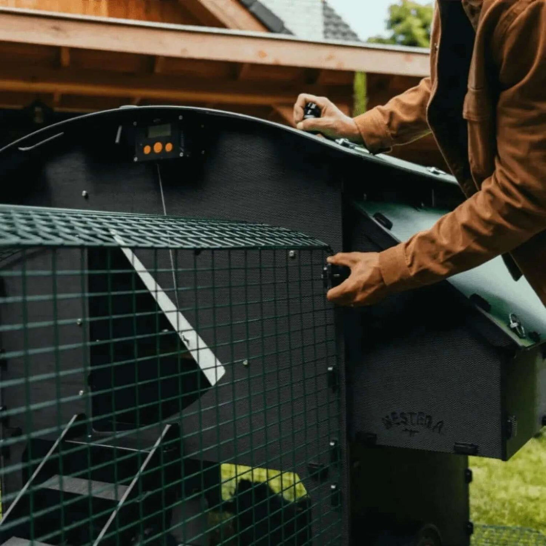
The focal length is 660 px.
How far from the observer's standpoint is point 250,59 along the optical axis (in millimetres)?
4035

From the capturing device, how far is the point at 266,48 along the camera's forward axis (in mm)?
4066

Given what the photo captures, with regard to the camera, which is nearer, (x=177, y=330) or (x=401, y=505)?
(x=177, y=330)

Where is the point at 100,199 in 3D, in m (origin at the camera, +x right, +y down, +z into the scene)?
(-0.55, -0.24, 2.12)

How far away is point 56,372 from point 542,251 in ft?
3.86

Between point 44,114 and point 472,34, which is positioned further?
point 44,114

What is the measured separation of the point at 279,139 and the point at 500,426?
96cm

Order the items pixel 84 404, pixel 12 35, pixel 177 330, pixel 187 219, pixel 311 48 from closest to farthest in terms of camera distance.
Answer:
pixel 177 330
pixel 187 219
pixel 84 404
pixel 12 35
pixel 311 48

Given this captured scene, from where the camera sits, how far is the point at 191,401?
1936 mm

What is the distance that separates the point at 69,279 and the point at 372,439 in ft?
3.76

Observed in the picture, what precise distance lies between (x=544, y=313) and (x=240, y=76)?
9.16 feet

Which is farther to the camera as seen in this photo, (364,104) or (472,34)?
(364,104)

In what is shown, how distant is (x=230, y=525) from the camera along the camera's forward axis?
7.39 feet

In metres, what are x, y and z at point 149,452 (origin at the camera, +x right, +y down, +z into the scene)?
(-0.32, 0.47, 1.74)

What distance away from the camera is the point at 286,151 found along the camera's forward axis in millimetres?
1856

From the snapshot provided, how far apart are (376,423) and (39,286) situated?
1224 mm

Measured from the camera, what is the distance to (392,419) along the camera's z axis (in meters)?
1.76

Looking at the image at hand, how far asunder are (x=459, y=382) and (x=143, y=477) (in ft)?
2.82

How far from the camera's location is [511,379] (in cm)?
171

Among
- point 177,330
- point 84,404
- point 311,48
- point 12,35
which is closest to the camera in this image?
point 177,330

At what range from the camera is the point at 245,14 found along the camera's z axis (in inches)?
222

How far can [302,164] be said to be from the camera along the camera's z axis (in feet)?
6.02

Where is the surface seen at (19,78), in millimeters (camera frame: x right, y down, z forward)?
(-1482, -1139, 3869)
